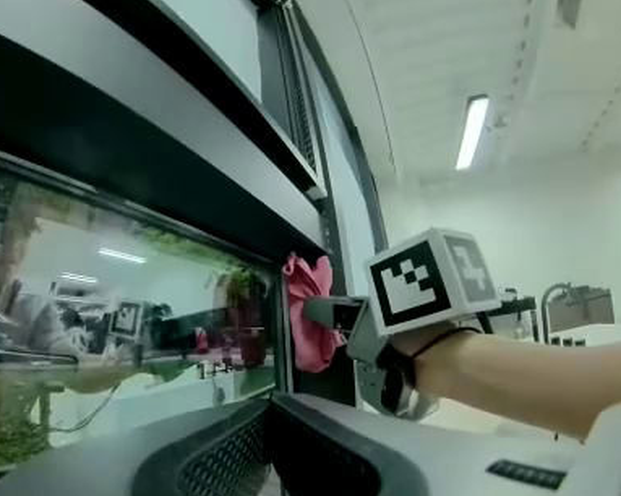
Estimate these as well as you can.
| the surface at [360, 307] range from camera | 0.218 m |
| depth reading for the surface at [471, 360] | 0.159 m |
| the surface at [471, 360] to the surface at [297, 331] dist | 0.190 m |
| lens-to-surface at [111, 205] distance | 0.148 m |
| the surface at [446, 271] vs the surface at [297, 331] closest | The surface at [446, 271] |
